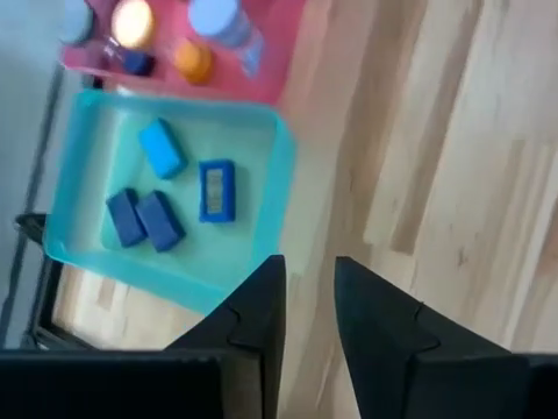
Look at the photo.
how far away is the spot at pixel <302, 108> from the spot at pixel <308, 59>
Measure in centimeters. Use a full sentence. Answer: Going straight from the spot at pixel <308, 59> to the spot at pixel <302, 108> covers 4.9 cm.
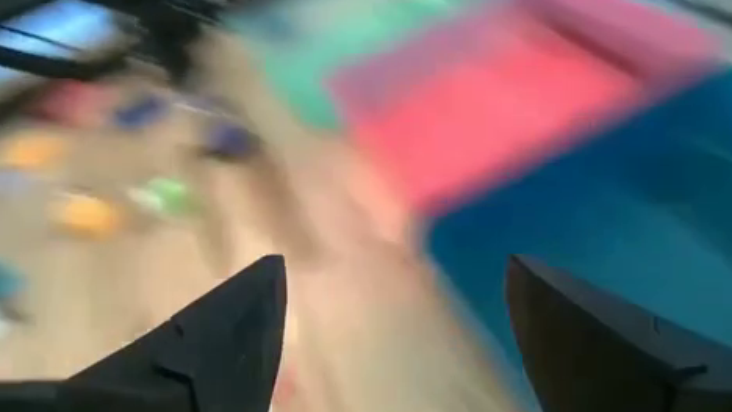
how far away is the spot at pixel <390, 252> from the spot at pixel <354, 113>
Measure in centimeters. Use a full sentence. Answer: Going straight from the spot at pixel <354, 113> to the spot at pixel <390, 252> covers 17.1 cm.
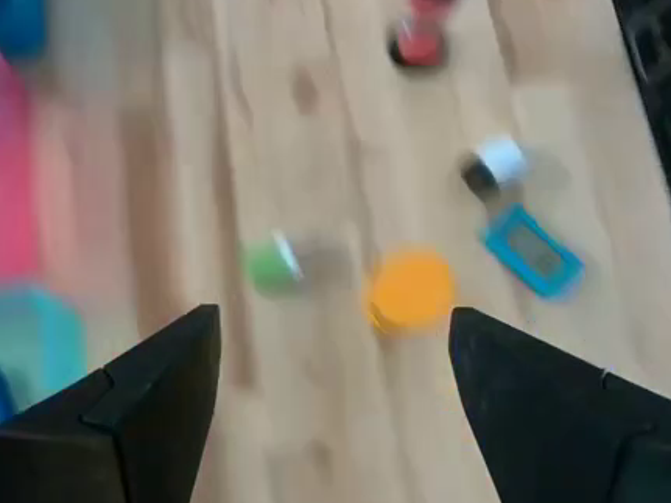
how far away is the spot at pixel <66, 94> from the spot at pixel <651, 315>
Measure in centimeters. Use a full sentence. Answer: Going straight from the spot at pixel <651, 315> to the spot at pixel <66, 94> covers 47.7 cm.
